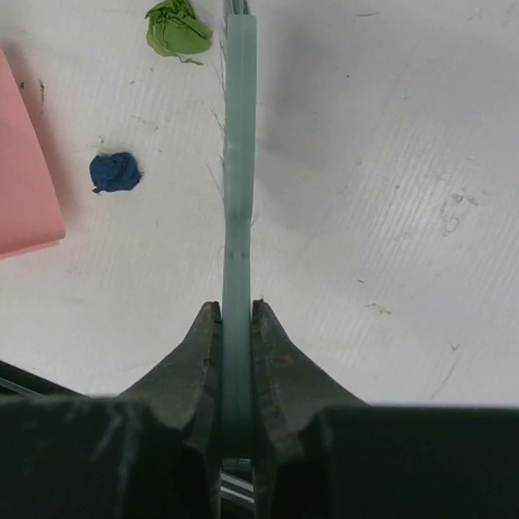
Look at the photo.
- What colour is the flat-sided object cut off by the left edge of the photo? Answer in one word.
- Pink
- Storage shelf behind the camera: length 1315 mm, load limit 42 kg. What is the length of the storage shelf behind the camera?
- The storage shelf is 1315 mm long.
- Across, is the navy wad at (115, 171) bigger than 1.8 cm? True or false?
- true
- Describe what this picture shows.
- A dark gripper with a long pale green strip down the middle is above a scuffed white surface, with a green wad, a dark blue wad and part of a pink object on the left.
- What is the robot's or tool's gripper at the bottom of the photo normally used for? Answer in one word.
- Grasping
